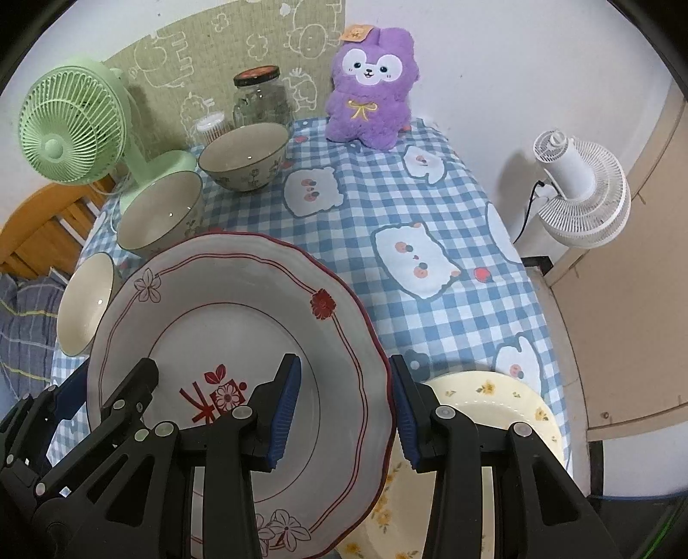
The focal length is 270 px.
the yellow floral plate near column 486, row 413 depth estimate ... 16.7cm.
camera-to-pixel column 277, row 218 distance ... 31.5cm.
